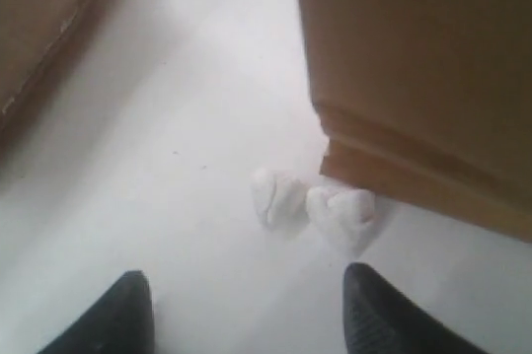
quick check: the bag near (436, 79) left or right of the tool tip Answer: Right.
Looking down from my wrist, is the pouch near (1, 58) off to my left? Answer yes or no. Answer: Yes.
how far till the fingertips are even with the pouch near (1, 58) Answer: 86 millimeters.
